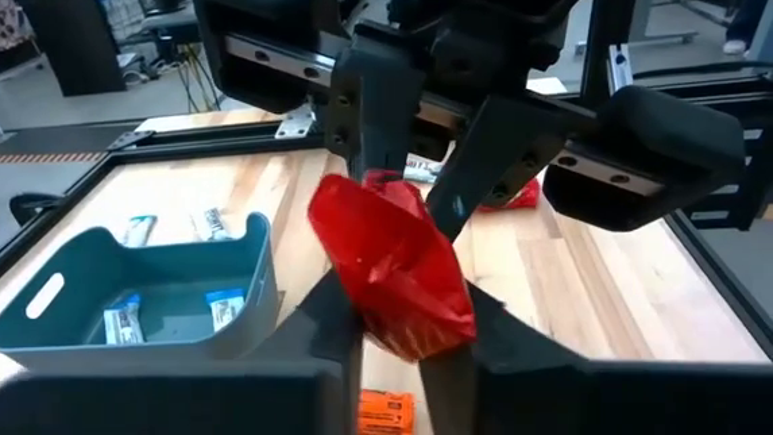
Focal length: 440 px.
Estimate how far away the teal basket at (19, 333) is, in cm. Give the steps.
Actual span ≈ 21.3 cm
Edges: (0, 314), (276, 288)
Span in the image = √((276 − 0)² + (314 − 288)²) = 277 px
Distance from the camera = focal length × actual span / span in the image = 440 × 21.3 / 277 = 33.8 cm
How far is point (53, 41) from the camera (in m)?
3.590
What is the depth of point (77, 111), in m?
3.649
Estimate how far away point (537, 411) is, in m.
0.046
